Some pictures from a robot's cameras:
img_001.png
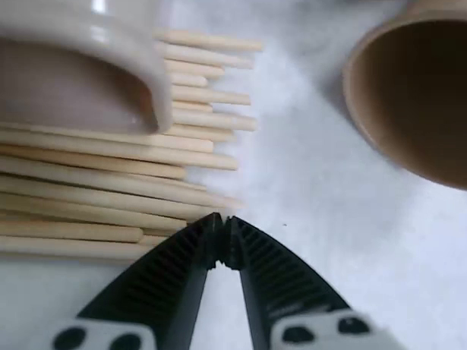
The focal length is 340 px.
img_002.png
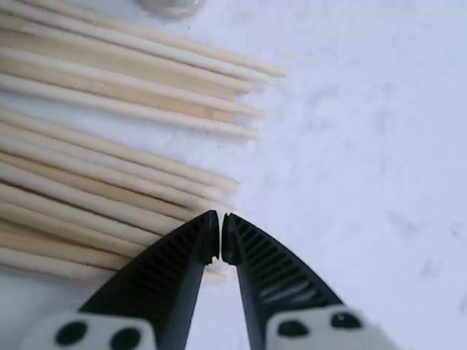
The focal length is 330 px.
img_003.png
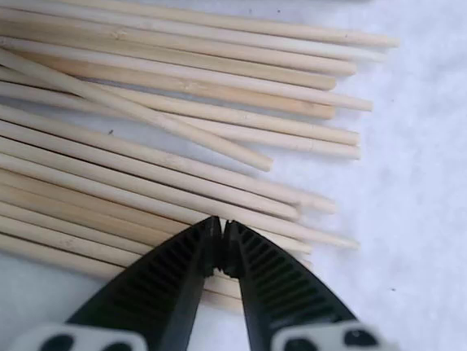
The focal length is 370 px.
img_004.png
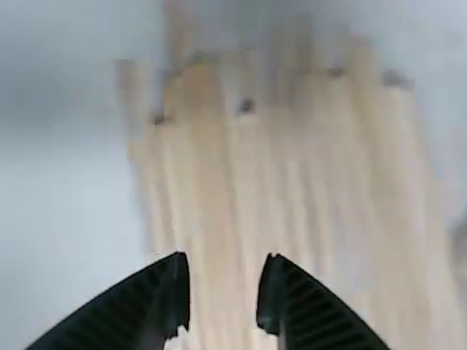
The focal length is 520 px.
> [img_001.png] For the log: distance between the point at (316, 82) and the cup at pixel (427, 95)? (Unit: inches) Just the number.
2.2
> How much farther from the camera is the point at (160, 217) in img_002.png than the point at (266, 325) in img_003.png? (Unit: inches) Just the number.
2.5
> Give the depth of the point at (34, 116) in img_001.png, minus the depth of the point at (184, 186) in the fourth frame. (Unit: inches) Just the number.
-1.4
